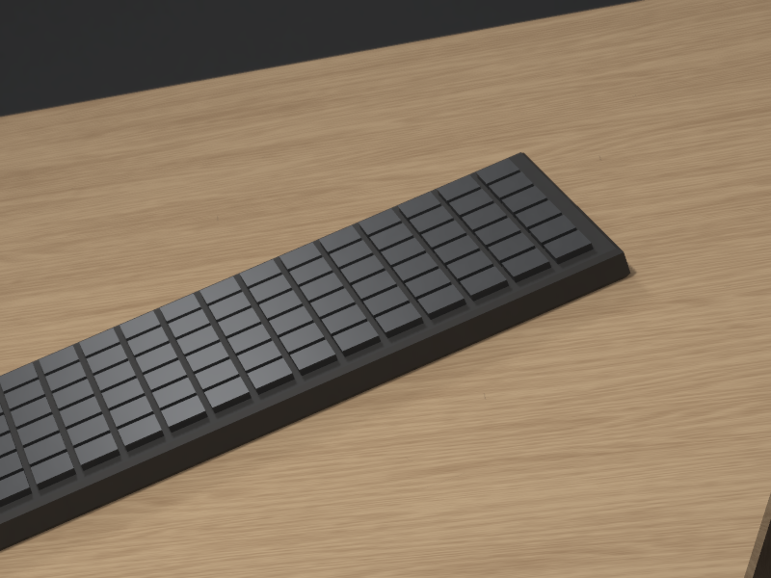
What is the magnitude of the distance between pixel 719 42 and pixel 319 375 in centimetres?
30.9

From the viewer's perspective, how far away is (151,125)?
144.1cm

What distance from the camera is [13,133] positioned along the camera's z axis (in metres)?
1.499

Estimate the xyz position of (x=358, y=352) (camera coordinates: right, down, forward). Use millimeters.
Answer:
(-11, 25, 1105)

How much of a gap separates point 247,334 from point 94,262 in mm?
184

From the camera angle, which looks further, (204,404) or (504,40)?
(504,40)

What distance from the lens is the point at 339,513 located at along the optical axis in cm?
102.5

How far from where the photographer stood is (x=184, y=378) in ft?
3.710

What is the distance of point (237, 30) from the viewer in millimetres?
3544

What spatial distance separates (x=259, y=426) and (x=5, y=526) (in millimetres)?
108

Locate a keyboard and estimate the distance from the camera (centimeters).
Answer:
[290,340], 112.7 centimeters

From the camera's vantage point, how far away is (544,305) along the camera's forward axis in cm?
110.9

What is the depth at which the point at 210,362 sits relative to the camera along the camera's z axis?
3.717 feet

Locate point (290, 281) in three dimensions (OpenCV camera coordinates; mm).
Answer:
(-41, -3, 1184)

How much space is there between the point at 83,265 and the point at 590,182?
258 mm

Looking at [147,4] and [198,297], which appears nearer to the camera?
[198,297]

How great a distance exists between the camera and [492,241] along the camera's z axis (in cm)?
114.7
